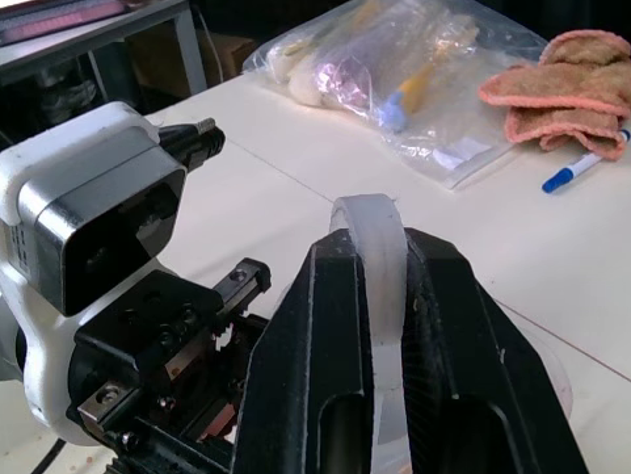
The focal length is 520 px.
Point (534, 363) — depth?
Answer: 6.5 cm
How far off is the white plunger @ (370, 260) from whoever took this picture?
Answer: 8.4 cm
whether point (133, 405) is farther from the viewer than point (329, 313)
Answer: yes
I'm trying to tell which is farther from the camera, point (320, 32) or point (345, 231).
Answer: point (320, 32)
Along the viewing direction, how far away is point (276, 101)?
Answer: 72.9 cm
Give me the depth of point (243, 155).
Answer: 64.2 cm
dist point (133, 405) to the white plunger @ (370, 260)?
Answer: 9.7 cm
